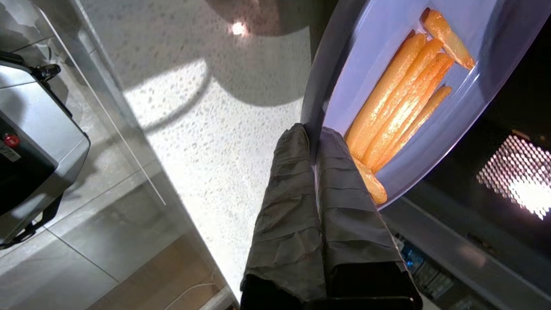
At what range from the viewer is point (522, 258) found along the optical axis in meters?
0.250

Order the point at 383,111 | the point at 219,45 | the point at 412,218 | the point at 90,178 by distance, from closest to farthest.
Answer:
the point at 383,111 → the point at 219,45 → the point at 412,218 → the point at 90,178

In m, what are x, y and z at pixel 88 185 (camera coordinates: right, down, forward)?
(-0.681, 0.113, 1.192)

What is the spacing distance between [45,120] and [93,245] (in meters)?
0.762

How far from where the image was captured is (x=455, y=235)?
28.6cm

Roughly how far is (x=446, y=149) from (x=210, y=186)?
0.673 ft

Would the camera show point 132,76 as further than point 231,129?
No

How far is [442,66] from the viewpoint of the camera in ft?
0.585

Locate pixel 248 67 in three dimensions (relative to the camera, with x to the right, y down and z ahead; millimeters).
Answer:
(-21, -69, 259)

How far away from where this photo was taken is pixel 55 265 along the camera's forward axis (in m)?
1.276

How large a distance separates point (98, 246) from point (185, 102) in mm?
1399

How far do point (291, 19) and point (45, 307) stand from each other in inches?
64.70

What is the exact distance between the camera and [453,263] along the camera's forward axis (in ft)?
0.913

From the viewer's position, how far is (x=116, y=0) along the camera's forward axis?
169 mm

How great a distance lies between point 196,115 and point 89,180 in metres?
1.122

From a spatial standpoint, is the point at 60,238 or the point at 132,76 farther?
the point at 60,238

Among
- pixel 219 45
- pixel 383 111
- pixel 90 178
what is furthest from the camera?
pixel 90 178

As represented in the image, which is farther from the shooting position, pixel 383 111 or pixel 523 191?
pixel 523 191

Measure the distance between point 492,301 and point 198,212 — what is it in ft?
0.883

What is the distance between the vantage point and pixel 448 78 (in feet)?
0.652

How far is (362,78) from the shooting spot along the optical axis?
15.8 cm

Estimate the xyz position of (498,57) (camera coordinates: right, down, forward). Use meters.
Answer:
(0.146, -0.064, 0.209)

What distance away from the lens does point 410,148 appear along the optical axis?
0.725 ft
